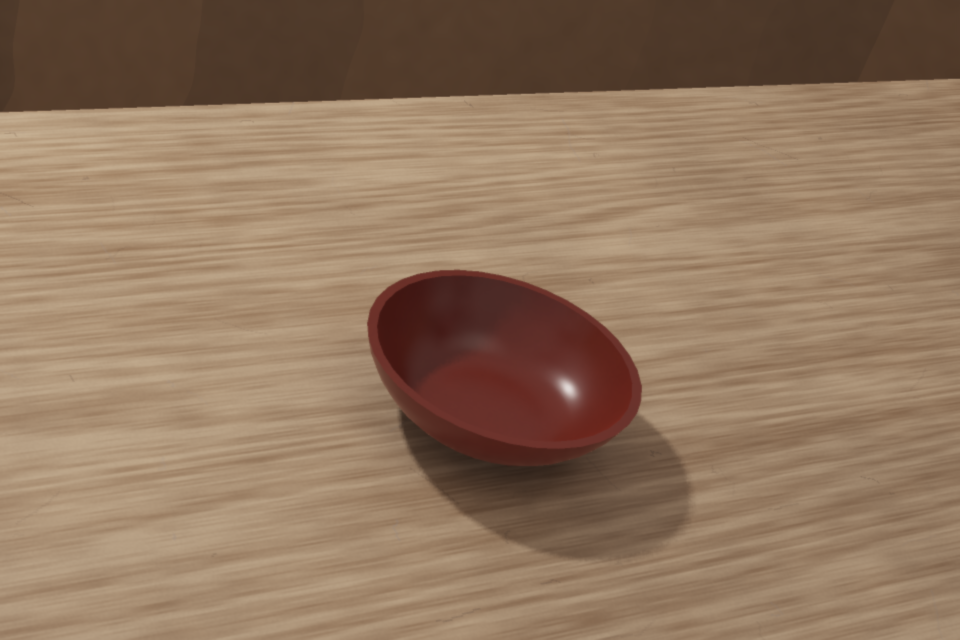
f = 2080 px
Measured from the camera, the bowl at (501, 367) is 641 millimetres away.
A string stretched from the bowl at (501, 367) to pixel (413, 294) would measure 36 millimetres.
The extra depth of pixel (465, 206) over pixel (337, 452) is 130 millimetres.
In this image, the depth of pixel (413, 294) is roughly 631 millimetres.
